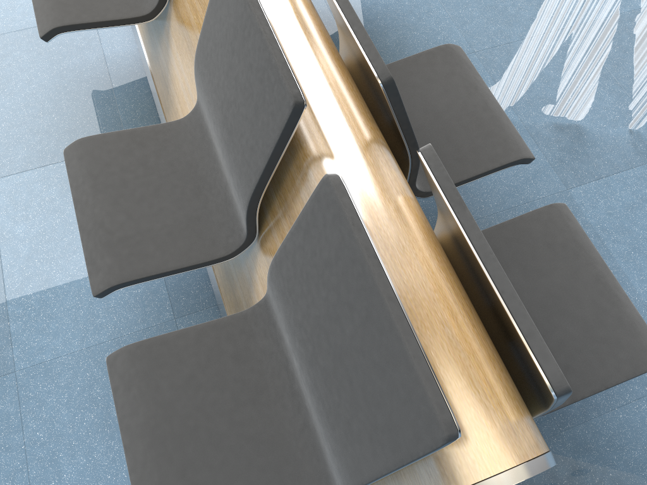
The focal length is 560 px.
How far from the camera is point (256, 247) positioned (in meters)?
1.48

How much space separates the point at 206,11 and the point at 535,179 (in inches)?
52.5

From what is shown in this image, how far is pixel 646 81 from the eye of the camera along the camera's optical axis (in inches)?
78.9

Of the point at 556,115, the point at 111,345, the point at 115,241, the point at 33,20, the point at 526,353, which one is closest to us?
the point at 526,353

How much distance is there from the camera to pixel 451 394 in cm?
93

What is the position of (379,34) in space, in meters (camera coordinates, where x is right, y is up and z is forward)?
(0.24, 0.90, 2.42)

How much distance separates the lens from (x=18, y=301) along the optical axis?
1.80 metres

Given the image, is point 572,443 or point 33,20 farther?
point 33,20

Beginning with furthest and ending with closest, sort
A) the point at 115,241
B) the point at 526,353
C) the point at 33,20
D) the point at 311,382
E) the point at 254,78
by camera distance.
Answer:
the point at 33,20 > the point at 115,241 > the point at 254,78 > the point at 311,382 > the point at 526,353

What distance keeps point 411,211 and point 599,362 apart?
2.17 ft

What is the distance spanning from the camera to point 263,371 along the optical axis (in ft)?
4.40

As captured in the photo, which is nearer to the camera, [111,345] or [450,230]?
[450,230]

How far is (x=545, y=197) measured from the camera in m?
2.06

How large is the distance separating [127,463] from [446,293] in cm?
79

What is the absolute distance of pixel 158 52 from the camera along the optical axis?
2076mm

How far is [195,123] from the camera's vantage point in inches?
65.1

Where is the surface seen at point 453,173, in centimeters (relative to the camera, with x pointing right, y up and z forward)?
(38, 20, 162)

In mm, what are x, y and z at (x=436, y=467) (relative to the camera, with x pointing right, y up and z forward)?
(186, -370, 921)

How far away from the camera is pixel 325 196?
101 cm

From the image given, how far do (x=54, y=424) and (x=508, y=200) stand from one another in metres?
1.67

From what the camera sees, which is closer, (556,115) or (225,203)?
(225,203)

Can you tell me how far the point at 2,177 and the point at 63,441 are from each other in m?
0.99

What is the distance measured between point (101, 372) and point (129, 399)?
0.49m
